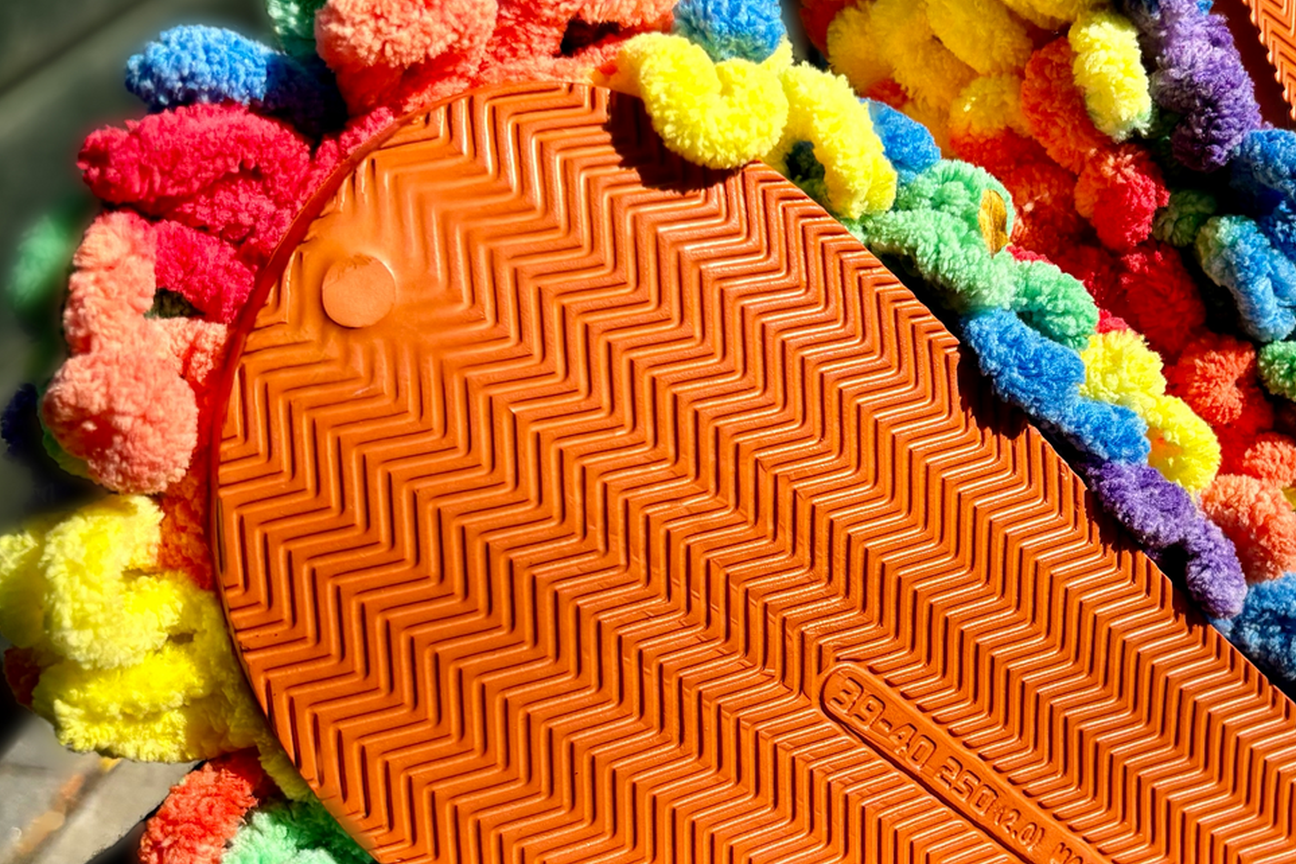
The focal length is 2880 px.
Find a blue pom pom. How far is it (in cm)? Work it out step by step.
Pixel: (233, 76)
Opposite edges: (131, 58), (341, 101)
Size in the image = sqrt((341 - 131)^2 + (101 - 58)^2) = 214 px
Real size: about 3.5 cm
Depth = focal length * real size / size in the image = 2880 * 3.5 / 214 = 47.1 cm
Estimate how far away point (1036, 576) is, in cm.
48.4
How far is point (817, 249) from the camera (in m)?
0.462
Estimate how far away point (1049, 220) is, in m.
0.530
